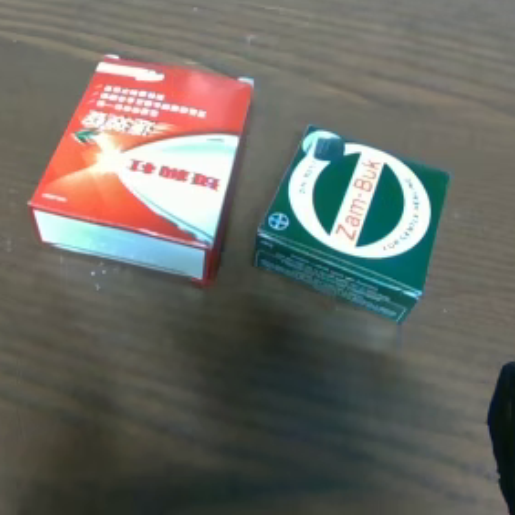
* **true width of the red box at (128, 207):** 0.07 m.
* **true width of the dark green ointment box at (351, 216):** 0.06 m.
